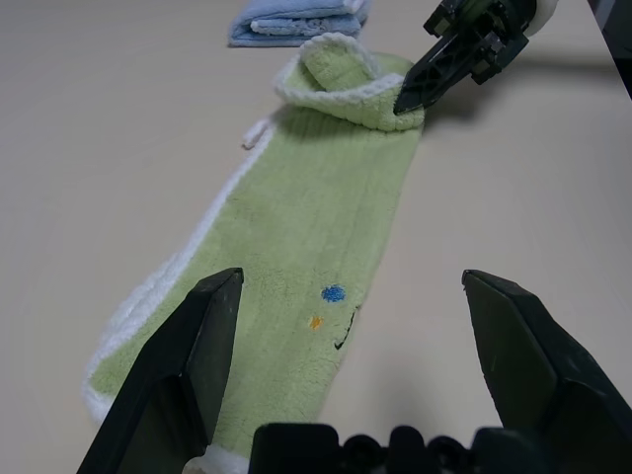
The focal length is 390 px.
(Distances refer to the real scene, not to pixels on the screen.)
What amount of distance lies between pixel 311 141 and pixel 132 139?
0.561 ft

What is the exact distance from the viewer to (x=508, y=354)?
9.4 centimetres

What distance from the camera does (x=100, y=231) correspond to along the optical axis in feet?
0.917

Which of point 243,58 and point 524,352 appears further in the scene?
point 243,58

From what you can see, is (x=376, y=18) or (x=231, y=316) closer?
(x=231, y=316)

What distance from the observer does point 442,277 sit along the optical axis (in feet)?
0.759

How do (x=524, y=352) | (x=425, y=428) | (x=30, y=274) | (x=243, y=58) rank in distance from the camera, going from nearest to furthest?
1. (x=524, y=352)
2. (x=425, y=428)
3. (x=30, y=274)
4. (x=243, y=58)

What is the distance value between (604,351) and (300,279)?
159 millimetres

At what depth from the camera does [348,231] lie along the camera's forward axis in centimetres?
24.8

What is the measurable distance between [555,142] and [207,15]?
0.532m

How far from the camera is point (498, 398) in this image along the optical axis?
0.318 feet

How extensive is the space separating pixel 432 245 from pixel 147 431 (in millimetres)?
210

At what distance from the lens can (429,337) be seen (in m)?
0.207

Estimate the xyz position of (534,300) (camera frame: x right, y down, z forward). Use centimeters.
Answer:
(5.4, 1.4, 9.6)

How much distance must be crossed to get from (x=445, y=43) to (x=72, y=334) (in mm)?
326

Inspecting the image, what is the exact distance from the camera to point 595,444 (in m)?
0.070

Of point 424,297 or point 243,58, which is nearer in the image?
point 424,297

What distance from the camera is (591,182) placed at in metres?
0.278

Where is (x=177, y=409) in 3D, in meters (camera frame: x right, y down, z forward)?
(-0.028, 0.033, 0.078)

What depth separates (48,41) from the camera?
0.569m

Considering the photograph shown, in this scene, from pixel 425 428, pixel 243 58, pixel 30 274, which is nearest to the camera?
pixel 425 428

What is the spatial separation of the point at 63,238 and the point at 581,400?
31.0 centimetres

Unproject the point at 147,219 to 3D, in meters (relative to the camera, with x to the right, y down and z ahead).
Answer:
(-0.123, -0.017, 0.284)
